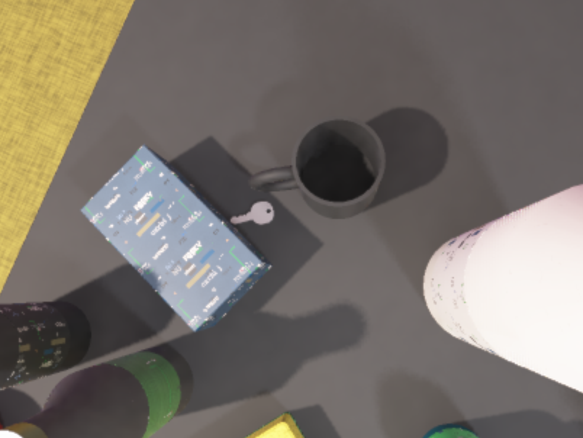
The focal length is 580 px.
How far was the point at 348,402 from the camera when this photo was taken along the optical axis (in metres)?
0.472

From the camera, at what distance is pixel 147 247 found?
0.431m

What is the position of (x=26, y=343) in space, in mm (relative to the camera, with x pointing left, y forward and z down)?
(181, 390, 85)

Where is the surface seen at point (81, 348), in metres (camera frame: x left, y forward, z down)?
(0.175, 0.479, 0.108)

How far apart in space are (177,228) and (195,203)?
23 millimetres

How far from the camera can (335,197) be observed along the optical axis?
1.598ft

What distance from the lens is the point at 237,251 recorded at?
0.425 m

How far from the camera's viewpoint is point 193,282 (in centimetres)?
42.5

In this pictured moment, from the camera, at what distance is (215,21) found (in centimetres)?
51.8

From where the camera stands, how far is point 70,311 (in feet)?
1.565

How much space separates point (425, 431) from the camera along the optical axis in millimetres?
465

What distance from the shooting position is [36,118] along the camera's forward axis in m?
1.379

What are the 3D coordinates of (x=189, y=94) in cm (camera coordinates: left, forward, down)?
(9.1, 51.2, -11.0)
